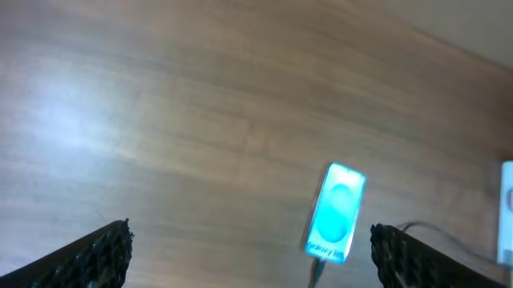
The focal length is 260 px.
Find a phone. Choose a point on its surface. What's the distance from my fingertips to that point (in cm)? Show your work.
Where the fingertips would meet: pixel (254, 236), depth ≈ 9.5 cm
Phone: pixel (329, 232), depth ≈ 40.7 cm
Forward = object depth − fingertip depth = 40.7 − 9.5 = 31.2 cm
Right of the fingertips ≈ 11.4 cm
Down from the fingertips ≈ 10.4 cm
Distance = √(forward² + right² + down²) = √(31.2² + 11.4² + 10.4²) = 34.8 cm
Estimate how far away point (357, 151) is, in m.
0.446
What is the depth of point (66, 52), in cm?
35.3
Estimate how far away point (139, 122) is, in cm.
36.4
